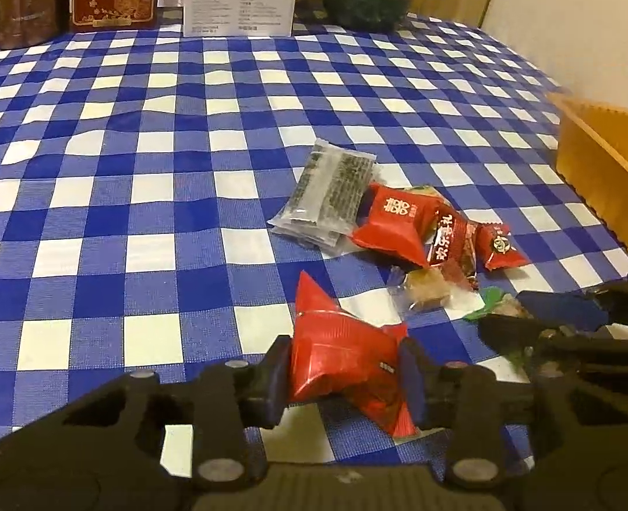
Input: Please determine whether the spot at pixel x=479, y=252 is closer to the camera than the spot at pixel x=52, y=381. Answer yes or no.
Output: no
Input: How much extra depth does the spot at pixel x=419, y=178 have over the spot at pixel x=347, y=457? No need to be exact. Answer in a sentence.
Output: The depth of the spot at pixel x=419, y=178 exceeds that of the spot at pixel x=347, y=457 by 6 in.
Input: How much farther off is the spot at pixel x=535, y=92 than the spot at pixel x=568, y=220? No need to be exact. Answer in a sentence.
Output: The spot at pixel x=535, y=92 is more remote from the camera than the spot at pixel x=568, y=220 by 8 in.
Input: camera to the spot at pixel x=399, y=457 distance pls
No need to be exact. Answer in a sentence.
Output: The spot at pixel x=399, y=457 has a depth from the camera of 7 in.
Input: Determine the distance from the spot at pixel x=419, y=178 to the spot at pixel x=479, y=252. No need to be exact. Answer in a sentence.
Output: distance from the spot at pixel x=419, y=178 to the spot at pixel x=479, y=252 is roughly 3 in
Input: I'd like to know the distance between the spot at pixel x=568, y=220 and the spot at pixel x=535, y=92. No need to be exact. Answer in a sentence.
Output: distance from the spot at pixel x=568, y=220 to the spot at pixel x=535, y=92 is roughly 11 in
